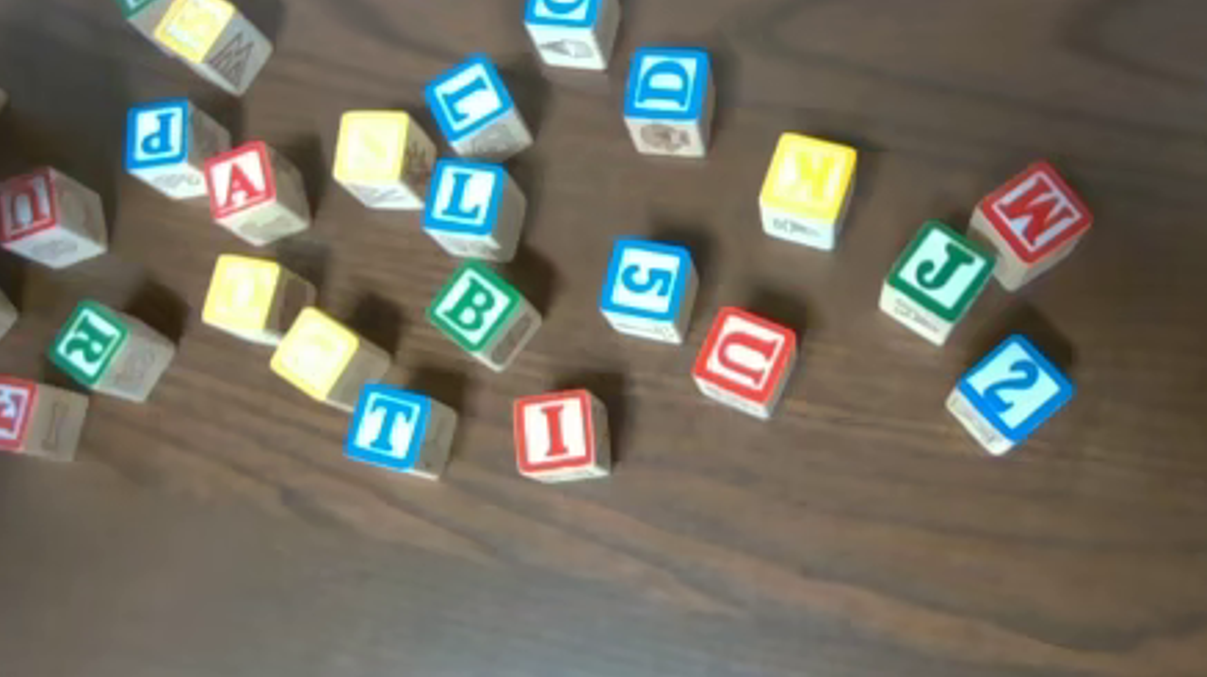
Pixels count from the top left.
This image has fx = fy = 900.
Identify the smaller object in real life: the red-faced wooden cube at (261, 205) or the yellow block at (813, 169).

The yellow block

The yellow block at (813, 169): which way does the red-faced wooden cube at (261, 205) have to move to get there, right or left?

Right

